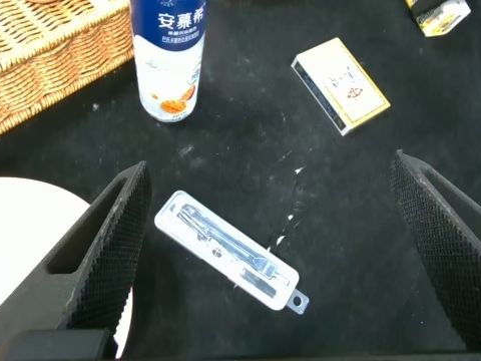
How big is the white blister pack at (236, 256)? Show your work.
Actual size: about 14.4 cm
Edges: (164, 205), (306, 305)
Size in the image = sqrt((306 - 164)^2 + (305 - 205)^2) = 174 px
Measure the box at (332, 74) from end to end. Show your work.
Actual size: about 9.6 cm
Edges: (313, 48), (366, 120)
Size in the image = sqrt((366 - 313)^2 + (120 - 48)^2) = 89 px
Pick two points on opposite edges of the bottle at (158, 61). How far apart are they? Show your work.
Actual size: about 4.6 cm
Edges: (135, 61), (200, 61)
Size in the image = 200 - 135 = 65 px
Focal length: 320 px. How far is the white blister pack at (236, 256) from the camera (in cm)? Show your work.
Depth = focal length * actual size / size in the image = 320 * 14.4 / 174 = 26.5 cm
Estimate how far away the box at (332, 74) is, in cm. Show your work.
Depth = focal length * actual size / size in the image = 320 * 9.6 / 89 = 34.5 cm
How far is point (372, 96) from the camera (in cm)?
34.1
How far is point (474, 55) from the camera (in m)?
0.43
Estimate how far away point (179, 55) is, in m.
0.21
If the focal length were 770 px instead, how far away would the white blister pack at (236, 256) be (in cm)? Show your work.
Depth = focal length * actual size / size in the image = 770 * 14.4 / 174 = 63.7 cm
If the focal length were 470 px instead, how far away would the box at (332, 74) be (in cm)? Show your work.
Depth = focal length * actual size / size in the image = 470 * 9.6 / 89 = 50.7 cm
